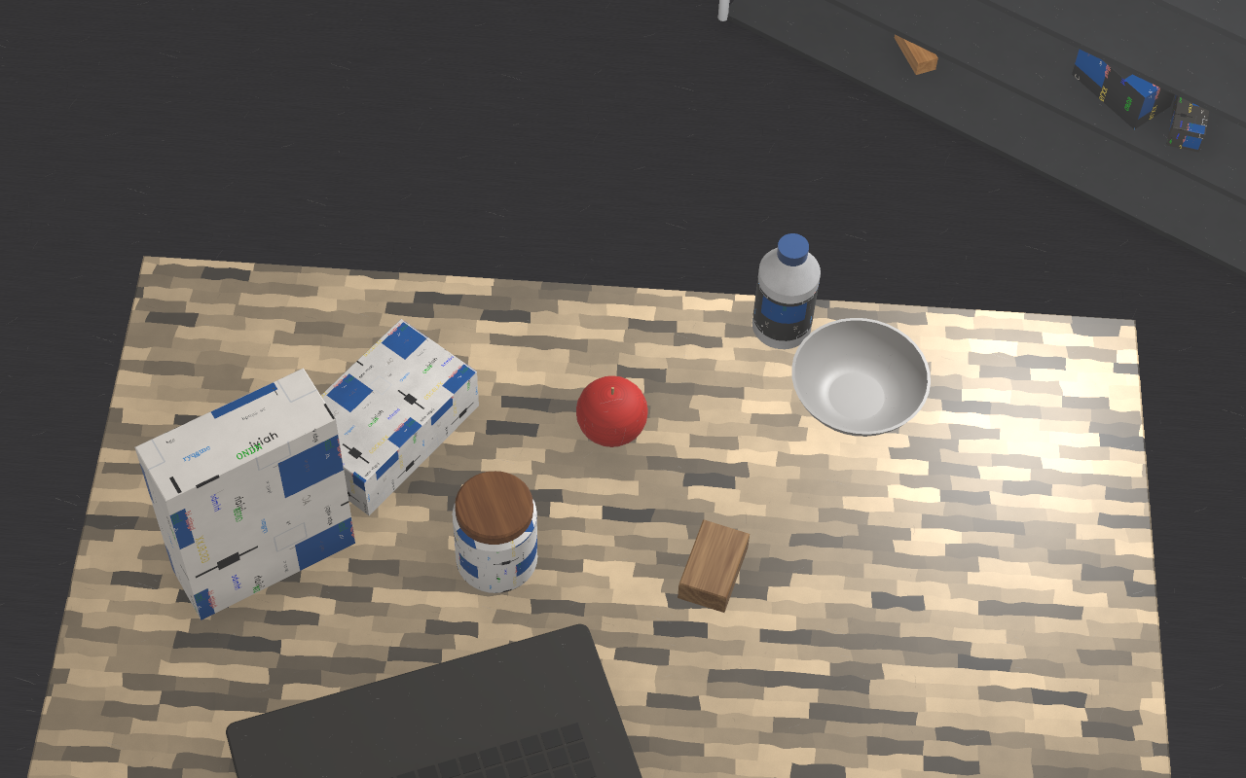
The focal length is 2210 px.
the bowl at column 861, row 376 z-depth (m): 2.21
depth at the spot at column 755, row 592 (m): 2.08
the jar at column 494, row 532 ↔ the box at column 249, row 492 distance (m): 0.22
